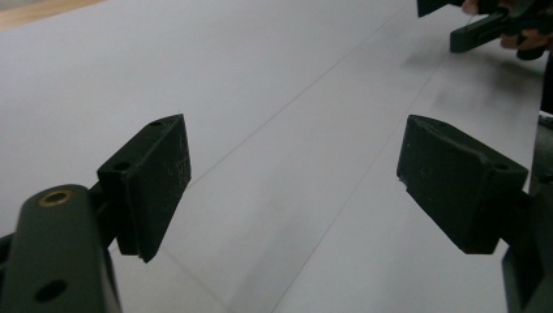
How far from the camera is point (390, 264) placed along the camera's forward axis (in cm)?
17.4

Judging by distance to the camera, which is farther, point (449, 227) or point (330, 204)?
point (330, 204)

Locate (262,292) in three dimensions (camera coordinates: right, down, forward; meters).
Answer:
(-0.007, 0.075, 0.156)

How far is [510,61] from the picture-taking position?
0.362m

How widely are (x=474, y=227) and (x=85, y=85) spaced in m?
0.300

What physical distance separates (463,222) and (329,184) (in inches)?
5.17

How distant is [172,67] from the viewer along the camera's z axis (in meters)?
0.285

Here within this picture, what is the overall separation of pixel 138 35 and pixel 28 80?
11.6 cm

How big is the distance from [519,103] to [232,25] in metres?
0.339

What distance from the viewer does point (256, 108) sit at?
256 millimetres

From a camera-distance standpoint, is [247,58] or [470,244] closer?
[470,244]

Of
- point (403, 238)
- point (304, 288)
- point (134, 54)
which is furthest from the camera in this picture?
point (134, 54)

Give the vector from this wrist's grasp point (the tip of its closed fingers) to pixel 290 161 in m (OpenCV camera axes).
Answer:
(0.006, 0.008, 0.112)

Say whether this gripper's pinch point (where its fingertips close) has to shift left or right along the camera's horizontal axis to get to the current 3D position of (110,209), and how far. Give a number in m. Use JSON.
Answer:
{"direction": "left", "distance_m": 0.049}

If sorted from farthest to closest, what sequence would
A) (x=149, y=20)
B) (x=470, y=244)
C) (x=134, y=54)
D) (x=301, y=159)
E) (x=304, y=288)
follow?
(x=149, y=20)
(x=134, y=54)
(x=301, y=159)
(x=304, y=288)
(x=470, y=244)

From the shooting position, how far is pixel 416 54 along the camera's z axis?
1.159 feet

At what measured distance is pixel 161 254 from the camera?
164mm

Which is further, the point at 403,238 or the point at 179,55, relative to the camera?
the point at 179,55

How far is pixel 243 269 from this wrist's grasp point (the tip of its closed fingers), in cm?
9.2

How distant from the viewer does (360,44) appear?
35.5 centimetres

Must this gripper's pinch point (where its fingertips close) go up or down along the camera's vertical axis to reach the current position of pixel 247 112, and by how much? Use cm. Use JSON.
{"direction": "up", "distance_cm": 3.4}

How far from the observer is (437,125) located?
0.094 meters

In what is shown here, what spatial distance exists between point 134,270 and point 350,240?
0.129 meters

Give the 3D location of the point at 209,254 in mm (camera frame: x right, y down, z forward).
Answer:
(-39, 58, 166)

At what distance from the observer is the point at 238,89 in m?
0.272

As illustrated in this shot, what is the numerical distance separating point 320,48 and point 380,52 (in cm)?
7.6

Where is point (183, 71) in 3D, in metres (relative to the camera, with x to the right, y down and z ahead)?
(-0.093, -0.086, 0.282)
